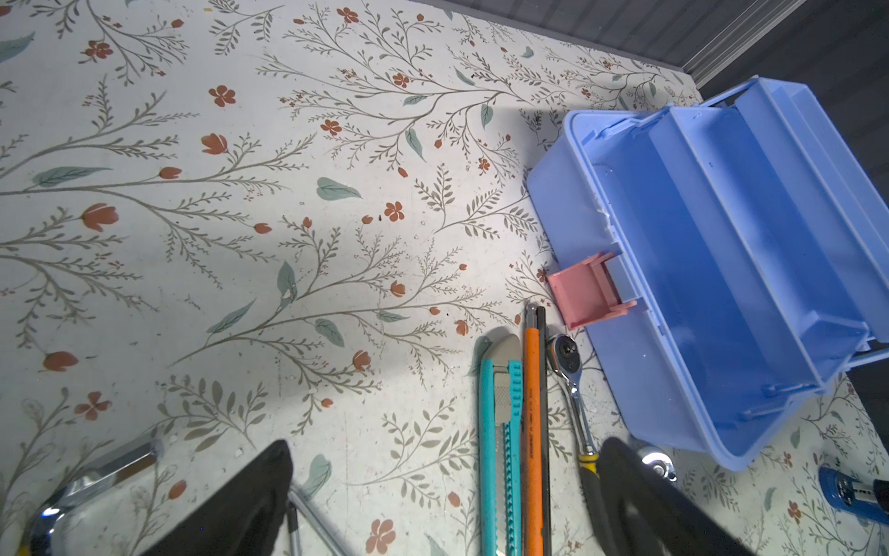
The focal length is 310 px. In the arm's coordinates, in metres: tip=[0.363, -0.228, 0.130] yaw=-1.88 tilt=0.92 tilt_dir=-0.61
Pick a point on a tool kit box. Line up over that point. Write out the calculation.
Tool kit box: at (714, 215)
Where the gripper would land: (375, 439)
Error right in the image ≈ 0.242 m
Error up in the image ≈ 0.149 m
Image right, in the arm's axes = (cos(yaw), sin(yaw)) = (cos(-1.88), sin(-1.88)) = (-0.304, -0.953)
Image up, in the arm's axes = (-sin(yaw), cos(yaw)) = (0.953, -0.304)
Move = error right · image right + error up · image up = 0.242 · (-0.304, -0.953) + 0.149 · (0.953, -0.304) = (0.068, -0.276) m
Goal = tip + move = (0.363, -0.228) + (0.068, -0.276) = (0.431, -0.504) m
Length of the move = √(0.068² + (-0.276)²) = 0.284 m
Already lined up (within 0.02 m)? 0.284 ≥ 0.02, so no
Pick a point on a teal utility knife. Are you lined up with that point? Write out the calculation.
Teal utility knife: at (501, 360)
Where the gripper would land: (375, 439)
Error right in the image ≈ 0.085 m
Error up in the image ≈ 0.047 m
Image right, in the arm's axes = (cos(yaw), sin(yaw)) = (cos(-1.88), sin(-1.88)) = (-0.304, -0.953)
Image up, in the arm's axes = (-sin(yaw), cos(yaw)) = (0.953, -0.304)
Move = error right · image right + error up · image up = 0.085 · (-0.304, -0.953) + 0.047 · (0.953, -0.304) = (0.019, -0.095) m
Goal = tip + move = (0.363, -0.228) + (0.019, -0.095) = (0.382, -0.323) m
Length of the move = √(0.019² + (-0.095)²) = 0.097 m
Lined up (within 0.02 m)? 0.097 ≥ 0.02, so no
